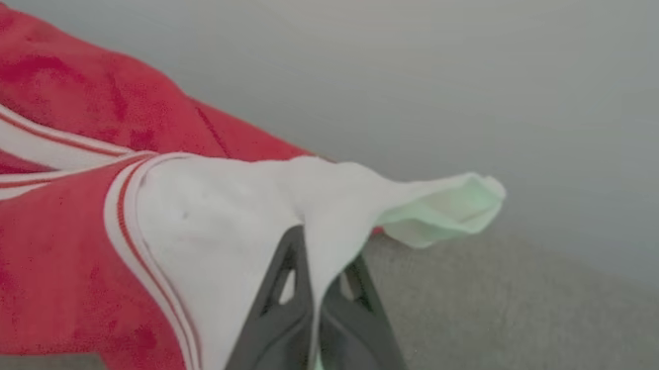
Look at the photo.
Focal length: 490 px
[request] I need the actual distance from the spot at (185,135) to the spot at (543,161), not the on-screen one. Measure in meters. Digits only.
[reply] 0.276
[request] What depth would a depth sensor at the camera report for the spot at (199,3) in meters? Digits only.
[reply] 0.383
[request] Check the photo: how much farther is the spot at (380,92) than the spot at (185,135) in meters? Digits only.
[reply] 0.094
